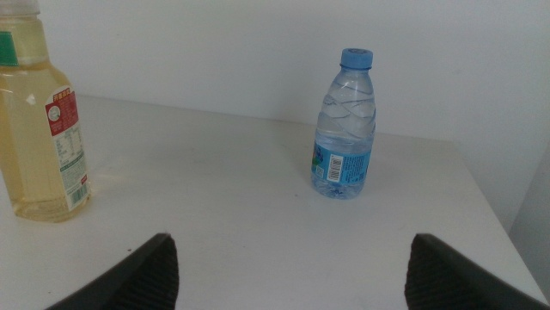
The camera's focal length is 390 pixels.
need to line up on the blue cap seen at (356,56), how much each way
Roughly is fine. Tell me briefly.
It needs 3 inches to the right and 1 inch up.
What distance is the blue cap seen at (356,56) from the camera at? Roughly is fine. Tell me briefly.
15 inches from the camera.
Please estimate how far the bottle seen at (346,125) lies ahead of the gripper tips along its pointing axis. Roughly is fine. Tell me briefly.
Looks like 12 inches.
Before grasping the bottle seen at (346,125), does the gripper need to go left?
no
